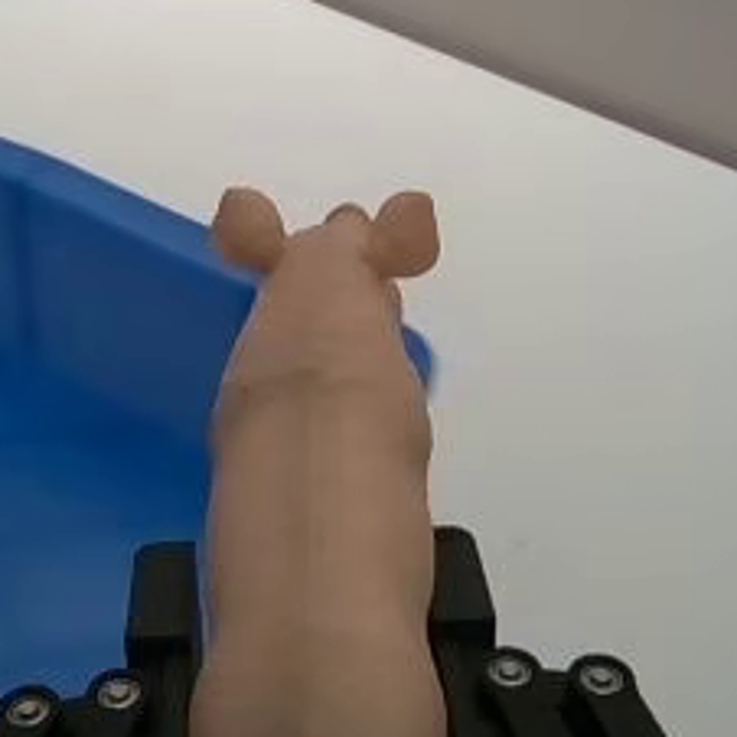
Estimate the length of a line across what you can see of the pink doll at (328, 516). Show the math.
Actual size ≈ 2.7 cm
Edge pixels: (205, 519), (427, 515)
Size in pixels = sqrt((427 - 205)^2 + (519 - 515)^2) = 222 px
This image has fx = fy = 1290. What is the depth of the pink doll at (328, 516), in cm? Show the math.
Depth = focal length * actual size / size in pixels = 1290 * 2.7 / 222 = 15.7 cm
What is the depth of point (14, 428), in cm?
36.7
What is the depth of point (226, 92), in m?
0.513
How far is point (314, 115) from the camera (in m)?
0.505
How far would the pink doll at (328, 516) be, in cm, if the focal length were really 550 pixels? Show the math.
Depth = focal length * actual size / size in pixels = 550 * 2.7 / 222 = 6.7 cm
